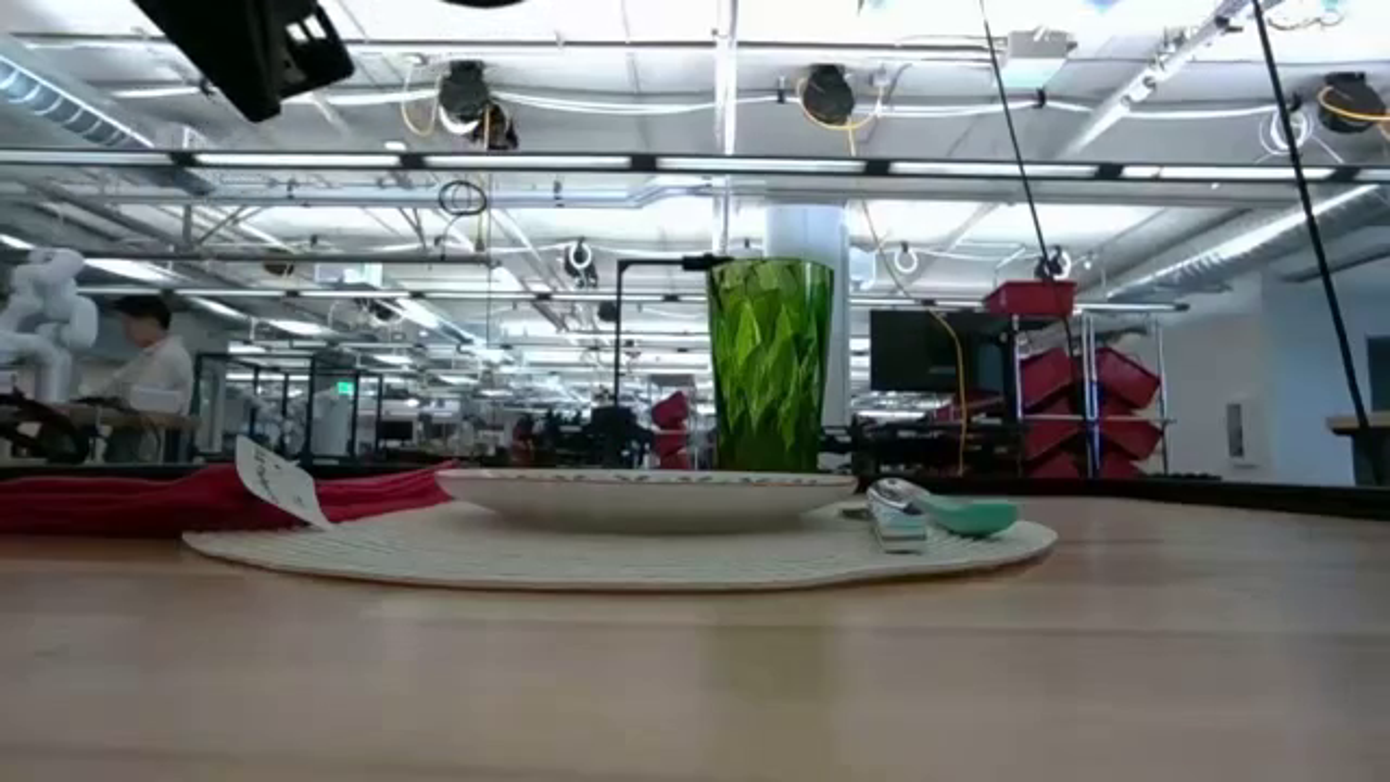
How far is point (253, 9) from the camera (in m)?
0.26
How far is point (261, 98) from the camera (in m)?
0.25
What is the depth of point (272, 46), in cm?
27.0
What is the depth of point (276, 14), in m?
0.28
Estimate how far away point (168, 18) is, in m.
0.24
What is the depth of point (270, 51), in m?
0.27
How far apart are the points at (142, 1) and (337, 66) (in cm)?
11.6
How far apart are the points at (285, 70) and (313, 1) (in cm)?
3.8
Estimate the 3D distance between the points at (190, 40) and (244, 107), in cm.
2.7
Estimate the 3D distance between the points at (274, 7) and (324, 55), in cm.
7.8
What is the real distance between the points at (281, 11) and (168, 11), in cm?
4.9
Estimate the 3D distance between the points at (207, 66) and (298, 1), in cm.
6.9
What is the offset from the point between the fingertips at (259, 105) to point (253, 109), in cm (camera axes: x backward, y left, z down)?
0.2, 0.1, 0.2
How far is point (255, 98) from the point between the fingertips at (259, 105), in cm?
0.4
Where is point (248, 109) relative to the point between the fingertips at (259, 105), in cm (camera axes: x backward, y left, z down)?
0.3, 0.2, 0.3
